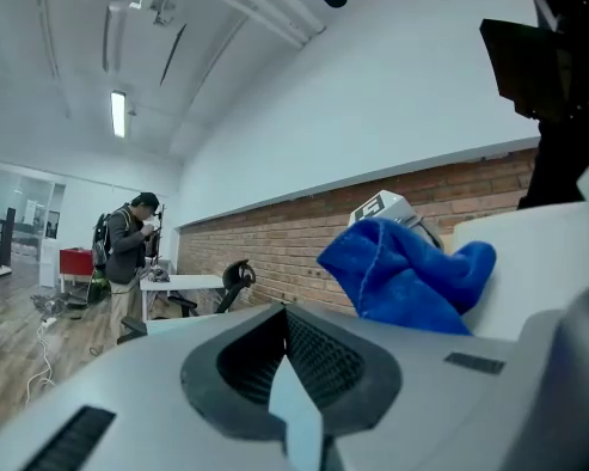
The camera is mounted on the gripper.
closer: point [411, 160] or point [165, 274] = point [411, 160]
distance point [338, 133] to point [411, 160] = 16.0 in
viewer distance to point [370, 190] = 33.4 in
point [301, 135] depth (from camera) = 39.9 in
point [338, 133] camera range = 32.8 in
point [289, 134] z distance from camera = 43.1 in
